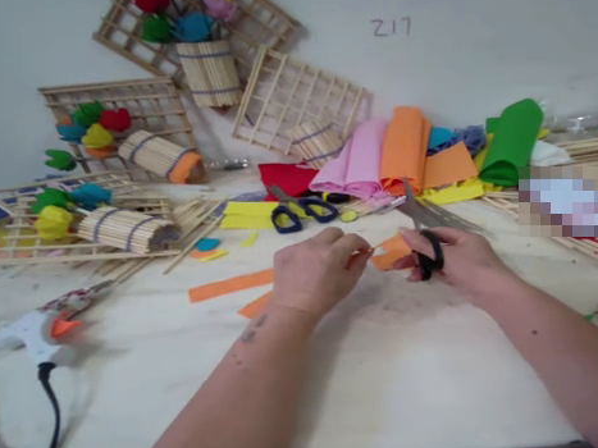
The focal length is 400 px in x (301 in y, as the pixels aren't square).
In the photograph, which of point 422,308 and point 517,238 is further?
point 517,238

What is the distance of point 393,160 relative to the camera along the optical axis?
61.2 centimetres

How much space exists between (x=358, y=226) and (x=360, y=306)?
7.40 inches

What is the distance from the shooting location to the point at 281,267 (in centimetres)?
34.6

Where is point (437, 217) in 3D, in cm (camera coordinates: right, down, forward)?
(18.8, -1.3, 52.8)

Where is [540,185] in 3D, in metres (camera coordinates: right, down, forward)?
(0.323, -0.069, 0.512)

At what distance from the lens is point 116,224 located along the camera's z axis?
53.5 cm

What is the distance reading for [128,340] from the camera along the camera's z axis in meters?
0.404

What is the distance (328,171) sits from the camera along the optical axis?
0.637m

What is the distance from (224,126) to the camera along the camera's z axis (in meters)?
0.780

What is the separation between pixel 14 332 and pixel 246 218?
31.6cm

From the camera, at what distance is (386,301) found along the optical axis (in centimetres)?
39.1

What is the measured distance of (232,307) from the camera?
0.429m

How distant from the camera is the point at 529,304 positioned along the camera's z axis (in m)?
0.275

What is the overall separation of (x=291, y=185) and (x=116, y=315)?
0.369m

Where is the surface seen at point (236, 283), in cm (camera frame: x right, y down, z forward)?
(-7.0, 9.3, 46.9)

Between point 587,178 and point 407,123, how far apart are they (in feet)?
1.019

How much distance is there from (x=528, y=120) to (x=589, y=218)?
0.955 ft

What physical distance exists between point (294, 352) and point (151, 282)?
0.874 feet
